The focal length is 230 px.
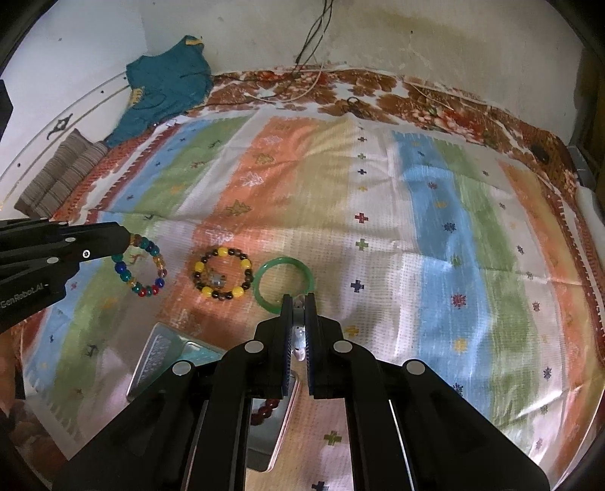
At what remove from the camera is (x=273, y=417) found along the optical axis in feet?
0.592

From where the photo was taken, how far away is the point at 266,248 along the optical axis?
0.991ft

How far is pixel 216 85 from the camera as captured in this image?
2.342ft

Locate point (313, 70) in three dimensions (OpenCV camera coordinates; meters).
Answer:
(0.043, -0.672, 0.697)

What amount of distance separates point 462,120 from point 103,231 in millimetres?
877

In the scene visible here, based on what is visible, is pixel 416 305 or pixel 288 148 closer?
pixel 416 305

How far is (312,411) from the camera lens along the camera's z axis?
7.26 inches

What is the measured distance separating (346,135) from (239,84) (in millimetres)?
544

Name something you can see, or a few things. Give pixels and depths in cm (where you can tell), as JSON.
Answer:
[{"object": "yellow-and-brown bead bracelet", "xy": [223, 278]}, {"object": "striped cloth", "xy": [378, 227], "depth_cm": 31.8}, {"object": "pale pink-and-clear bead bracelet", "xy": [299, 338]}, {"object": "green bangle", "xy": [284, 283]}, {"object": "teal garment", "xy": [166, 83], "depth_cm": 62.7}, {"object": "dark red bead bracelet", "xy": [265, 410]}]

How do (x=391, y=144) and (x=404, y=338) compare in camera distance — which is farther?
(x=391, y=144)

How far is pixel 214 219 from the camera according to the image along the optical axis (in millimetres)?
333

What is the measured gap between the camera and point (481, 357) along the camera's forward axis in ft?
0.649

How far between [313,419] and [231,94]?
89.5 cm

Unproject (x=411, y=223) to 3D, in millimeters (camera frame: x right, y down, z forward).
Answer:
(163, -36, 319)

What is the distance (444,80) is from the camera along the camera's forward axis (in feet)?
1.924

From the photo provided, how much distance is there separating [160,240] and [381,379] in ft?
1.152

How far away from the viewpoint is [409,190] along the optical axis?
1.190 feet

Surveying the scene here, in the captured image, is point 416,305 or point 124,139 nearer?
point 416,305
